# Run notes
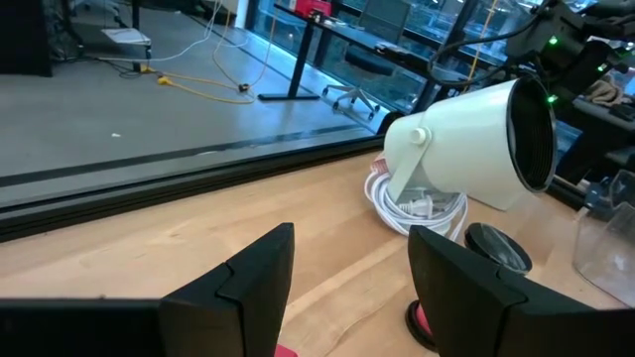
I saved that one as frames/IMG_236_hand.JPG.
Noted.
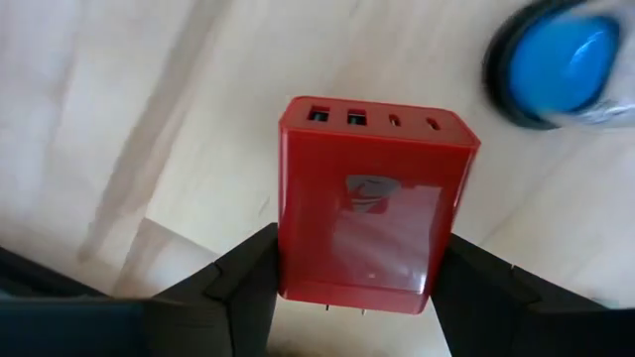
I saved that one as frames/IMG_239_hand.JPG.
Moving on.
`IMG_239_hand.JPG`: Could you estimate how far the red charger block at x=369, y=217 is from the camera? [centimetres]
About 7.9 cm from the camera.
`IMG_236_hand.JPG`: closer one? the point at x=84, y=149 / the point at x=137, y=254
The point at x=137, y=254, by the look of it.
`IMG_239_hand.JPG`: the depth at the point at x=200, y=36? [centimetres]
12.2 cm or so.
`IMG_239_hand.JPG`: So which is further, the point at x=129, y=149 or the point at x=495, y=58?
The point at x=129, y=149 is more distant.
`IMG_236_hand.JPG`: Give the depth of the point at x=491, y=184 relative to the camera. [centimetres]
Maybe 30.3 cm.
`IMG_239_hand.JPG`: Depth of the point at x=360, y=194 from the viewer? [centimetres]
About 7.6 cm.
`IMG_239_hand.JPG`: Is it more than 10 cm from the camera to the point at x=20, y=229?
Yes
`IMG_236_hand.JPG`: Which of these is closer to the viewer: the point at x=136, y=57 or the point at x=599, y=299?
The point at x=599, y=299 is closest.
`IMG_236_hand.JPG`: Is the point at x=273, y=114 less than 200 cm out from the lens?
No
